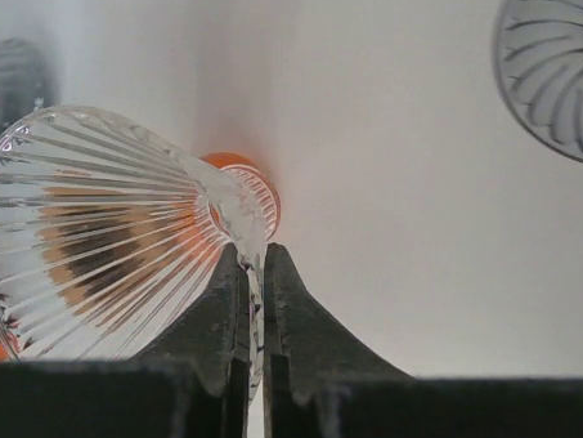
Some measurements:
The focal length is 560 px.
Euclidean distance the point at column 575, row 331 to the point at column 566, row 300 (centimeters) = 1.9
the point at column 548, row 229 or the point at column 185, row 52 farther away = point at column 185, row 52
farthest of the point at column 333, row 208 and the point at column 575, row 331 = point at column 333, row 208
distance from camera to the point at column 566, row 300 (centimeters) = 34.0
